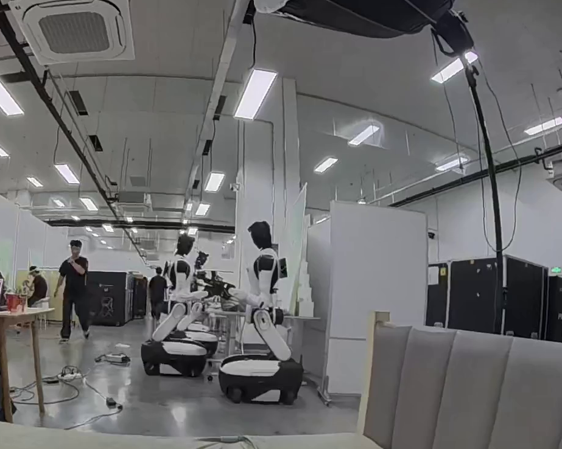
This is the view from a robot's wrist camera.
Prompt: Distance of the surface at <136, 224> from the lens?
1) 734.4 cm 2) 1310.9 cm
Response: 1

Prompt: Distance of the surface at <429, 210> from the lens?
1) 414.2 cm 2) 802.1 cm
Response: 2

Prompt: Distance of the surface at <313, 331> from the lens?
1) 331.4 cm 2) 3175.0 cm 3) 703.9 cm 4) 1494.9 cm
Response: 1

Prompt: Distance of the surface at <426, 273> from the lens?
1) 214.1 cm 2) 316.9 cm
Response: 2

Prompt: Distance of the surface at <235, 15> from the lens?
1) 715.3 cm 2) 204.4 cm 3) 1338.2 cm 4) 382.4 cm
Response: 4

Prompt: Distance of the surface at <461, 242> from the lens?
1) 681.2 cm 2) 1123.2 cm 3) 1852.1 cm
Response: 1

